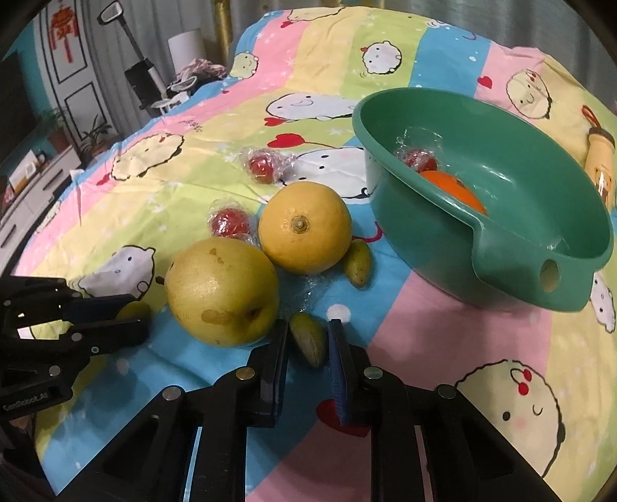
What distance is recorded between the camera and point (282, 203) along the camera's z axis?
12.1 centimetres

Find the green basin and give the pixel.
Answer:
(547, 270)

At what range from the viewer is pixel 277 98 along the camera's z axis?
1.275 ft

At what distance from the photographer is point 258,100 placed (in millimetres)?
392

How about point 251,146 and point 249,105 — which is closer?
point 251,146

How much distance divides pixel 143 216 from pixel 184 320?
0.169 meters

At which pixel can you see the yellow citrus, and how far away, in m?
(305,226), 0.113 m

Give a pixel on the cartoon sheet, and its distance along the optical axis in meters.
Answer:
(427, 350), 0.112 meters

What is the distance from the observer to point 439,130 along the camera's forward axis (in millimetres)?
198

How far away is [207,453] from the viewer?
41mm

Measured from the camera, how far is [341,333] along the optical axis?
105 millimetres

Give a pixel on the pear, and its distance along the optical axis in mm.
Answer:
(222, 292), 91 mm

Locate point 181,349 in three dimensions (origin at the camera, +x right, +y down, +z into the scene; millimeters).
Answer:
(-74, 56, 120)

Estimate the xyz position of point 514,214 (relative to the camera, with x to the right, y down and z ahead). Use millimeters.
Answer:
(192, -37, 167)

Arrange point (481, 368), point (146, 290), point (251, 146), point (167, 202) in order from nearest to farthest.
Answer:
point (481, 368) → point (146, 290) → point (167, 202) → point (251, 146)

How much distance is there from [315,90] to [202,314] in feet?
1.587

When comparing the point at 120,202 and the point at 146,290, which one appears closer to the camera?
the point at 146,290

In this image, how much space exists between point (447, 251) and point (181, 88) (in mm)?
767

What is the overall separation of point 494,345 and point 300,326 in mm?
116

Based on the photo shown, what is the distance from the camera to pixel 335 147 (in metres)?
0.251

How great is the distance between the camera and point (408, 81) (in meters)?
0.340
